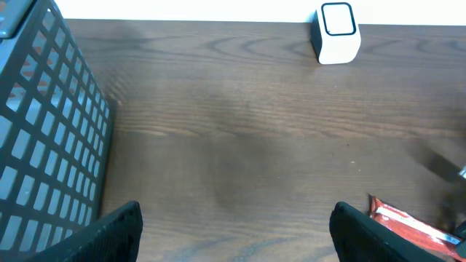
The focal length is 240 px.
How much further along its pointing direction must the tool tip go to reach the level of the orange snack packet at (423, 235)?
188 millimeters
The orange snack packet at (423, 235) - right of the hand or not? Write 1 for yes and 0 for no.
1
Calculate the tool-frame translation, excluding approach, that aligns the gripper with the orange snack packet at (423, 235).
right: 296 millimeters and down: 236 millimeters
